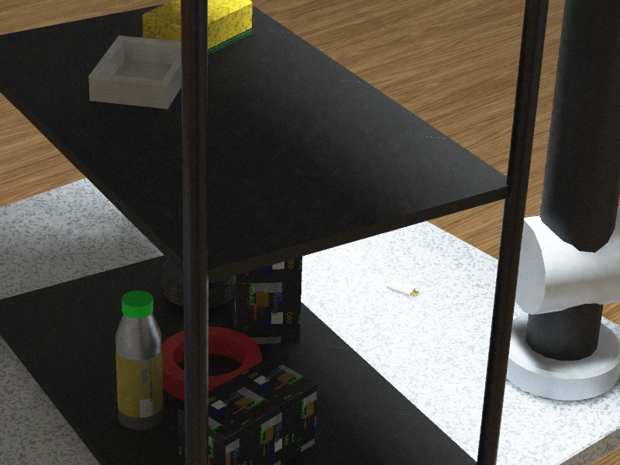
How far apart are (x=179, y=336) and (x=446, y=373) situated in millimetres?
289

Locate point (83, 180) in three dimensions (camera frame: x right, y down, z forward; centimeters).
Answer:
(-29.5, -6.7, 204.0)

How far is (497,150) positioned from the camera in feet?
11.948

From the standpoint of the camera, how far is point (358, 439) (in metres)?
1.560

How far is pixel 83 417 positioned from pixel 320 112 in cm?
39.5

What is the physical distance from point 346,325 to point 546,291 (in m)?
0.274

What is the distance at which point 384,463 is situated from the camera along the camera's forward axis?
5.018 feet

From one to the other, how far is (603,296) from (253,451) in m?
0.405

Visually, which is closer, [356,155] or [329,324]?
[356,155]

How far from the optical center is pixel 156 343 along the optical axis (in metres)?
1.525

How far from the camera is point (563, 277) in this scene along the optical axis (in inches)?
62.21

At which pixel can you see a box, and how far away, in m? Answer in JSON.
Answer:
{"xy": [258, 417], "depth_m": 1.465}

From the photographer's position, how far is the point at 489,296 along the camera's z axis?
1.824m

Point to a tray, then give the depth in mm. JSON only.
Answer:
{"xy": [138, 73], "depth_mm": 1538}

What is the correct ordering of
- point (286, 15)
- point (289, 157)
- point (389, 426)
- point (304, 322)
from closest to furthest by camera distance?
point (289, 157) < point (389, 426) < point (304, 322) < point (286, 15)

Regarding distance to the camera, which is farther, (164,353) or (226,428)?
(164,353)

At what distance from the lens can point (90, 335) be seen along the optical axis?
1706 millimetres

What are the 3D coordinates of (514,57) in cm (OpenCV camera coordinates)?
(53.8, -45.9, 411.7)

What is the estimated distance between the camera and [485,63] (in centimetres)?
408.0
